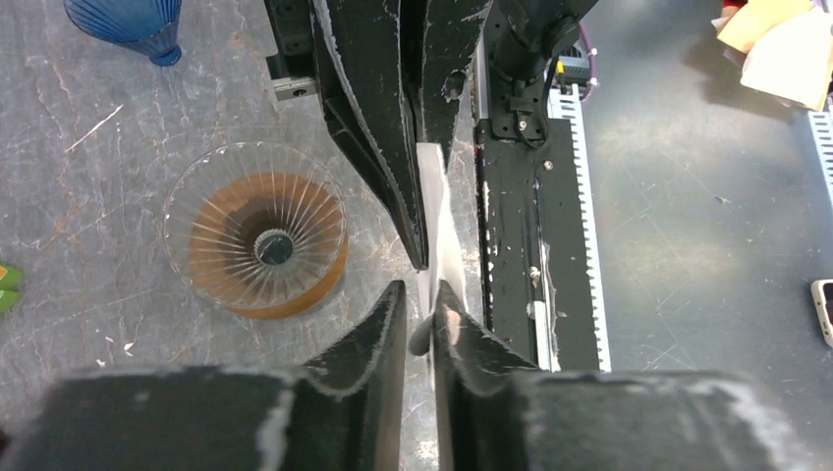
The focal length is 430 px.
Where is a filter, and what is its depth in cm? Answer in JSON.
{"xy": [252, 228], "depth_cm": 28.0}
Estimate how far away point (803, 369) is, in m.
0.477
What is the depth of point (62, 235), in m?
0.389
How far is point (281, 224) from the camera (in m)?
0.283
